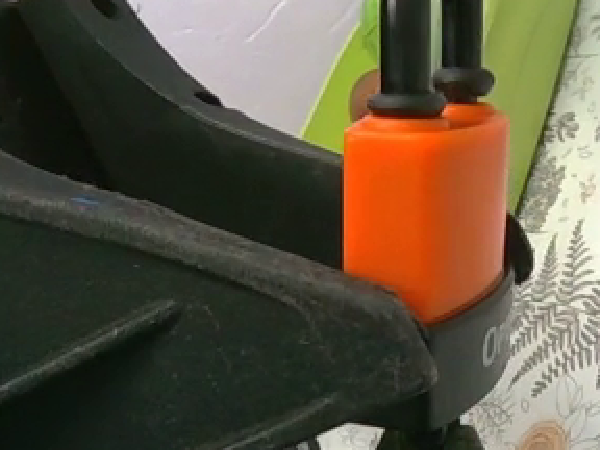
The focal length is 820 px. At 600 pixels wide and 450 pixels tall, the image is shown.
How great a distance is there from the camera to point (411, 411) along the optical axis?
4.50 inches

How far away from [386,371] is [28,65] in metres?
0.12

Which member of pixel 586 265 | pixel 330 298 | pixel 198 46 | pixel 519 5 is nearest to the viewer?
pixel 330 298

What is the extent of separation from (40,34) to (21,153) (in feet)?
0.10

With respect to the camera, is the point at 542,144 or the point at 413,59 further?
the point at 542,144

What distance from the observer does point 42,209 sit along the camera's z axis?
116mm

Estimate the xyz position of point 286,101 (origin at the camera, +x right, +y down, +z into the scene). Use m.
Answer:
(-0.010, -0.117, 0.826)

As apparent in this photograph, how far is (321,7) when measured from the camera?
81.3 cm

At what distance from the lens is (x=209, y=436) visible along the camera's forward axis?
11.7 cm

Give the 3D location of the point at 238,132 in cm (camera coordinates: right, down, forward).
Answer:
(-1.2, -1.8, 17.3)

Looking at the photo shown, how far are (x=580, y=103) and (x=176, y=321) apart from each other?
0.44 meters

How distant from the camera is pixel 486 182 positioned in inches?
4.54

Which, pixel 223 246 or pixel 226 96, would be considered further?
pixel 226 96

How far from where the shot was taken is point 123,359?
12.0 cm

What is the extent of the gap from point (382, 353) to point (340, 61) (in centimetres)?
67.9

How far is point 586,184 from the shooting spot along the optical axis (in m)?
0.45

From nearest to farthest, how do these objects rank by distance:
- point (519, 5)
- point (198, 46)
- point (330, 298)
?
point (330, 298) → point (519, 5) → point (198, 46)

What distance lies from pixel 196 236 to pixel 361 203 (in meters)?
0.02

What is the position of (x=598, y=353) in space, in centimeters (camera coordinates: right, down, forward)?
(13.9, 5.9, 36.2)

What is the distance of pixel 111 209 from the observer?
0.383 feet

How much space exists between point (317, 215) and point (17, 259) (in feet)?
0.20

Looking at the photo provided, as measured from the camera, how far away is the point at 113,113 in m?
0.19
